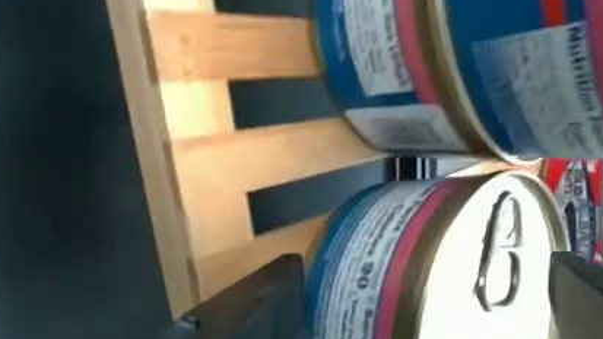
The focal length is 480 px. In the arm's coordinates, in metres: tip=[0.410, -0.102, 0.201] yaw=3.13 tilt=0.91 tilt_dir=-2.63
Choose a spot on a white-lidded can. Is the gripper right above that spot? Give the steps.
White-lidded can: at (456, 323)
Going straight down, the gripper lands at: (418, 280)
Gap right in the image ≈ 0.009 m
Gap up in the image ≈ -0.011 m
Image right, in the arm's axes = (cos(yaw), sin(yaw)) = (cos(3.13), sin(3.13)) = (-1.000, 0.012)
Image up, in the arm's axes = (-sin(yaw), cos(yaw)) = (-0.012, -1.000)
Move = gap right · image right + gap up · image up = 0.009 · (-1.000, 0.012) + (-0.011) · (-0.012, -1.000) = (-0.009, 0.011) m
Target = tip + move = (0.410, -0.102) + (-0.009, 0.011) = (0.401, -0.091) m
Distance to move = √((-0.009)² + 0.011²) = 0.014 m
Lined up (within 0.02 m)? 0.014 < 0.02, so yes
